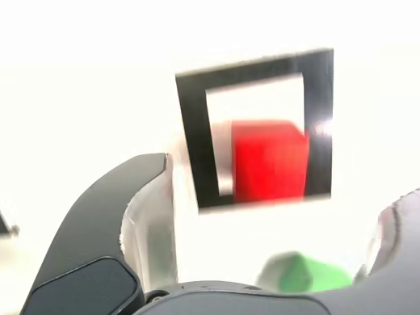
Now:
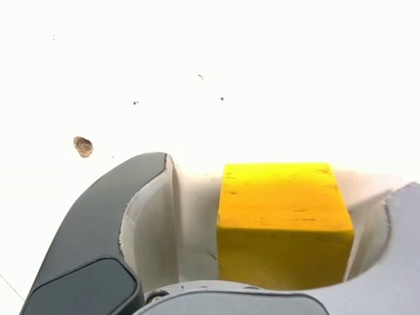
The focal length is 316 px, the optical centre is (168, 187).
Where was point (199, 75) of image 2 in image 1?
[16, 276]
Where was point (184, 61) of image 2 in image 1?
[10, 272]
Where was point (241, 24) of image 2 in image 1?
[29, 267]
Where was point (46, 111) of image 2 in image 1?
out of view
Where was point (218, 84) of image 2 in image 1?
[23, 280]
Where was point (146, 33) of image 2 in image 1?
out of view
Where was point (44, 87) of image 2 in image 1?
out of view
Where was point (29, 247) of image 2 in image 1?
out of view
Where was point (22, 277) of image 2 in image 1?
out of view
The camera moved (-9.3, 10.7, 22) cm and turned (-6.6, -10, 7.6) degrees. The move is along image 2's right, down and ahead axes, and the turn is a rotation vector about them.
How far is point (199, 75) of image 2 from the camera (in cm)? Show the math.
Same point in image 1: (16, 276)
Lens distortion: small
Without the rotation = (16, 276) rotated by (6.6, 10, -7.6) degrees = (92, 248)
Shift in y = 248 - 75 = 173 px
Pixels from centre = 248 - 187 = 61 px
Depth = (focal length * move down - pixels from centre * move ahead) / shift = (316 * 10.7 - 61 * 22) / 173 = (3381.2 - 1342) / 173 = 2039.2 / 173 = 11.8 cm
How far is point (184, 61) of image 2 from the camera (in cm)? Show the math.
Same point in image 1: (10, 272)
Lens distortion: small
Without the rotation = (10, 272) rotated by (6.6, 10, -7.6) degrees = (86, 245)
Shift in y = 245 - 61 = 184 px
Pixels from centre = 245 - 187 = 58 px
Depth = (focal length * move down - pixels from centre * move ahead) / shift = (316 * 10.7 - 58 * 22) / 184 = (3381.2 - 1276) / 184 = 2105.2 / 184 = 11.4 cm
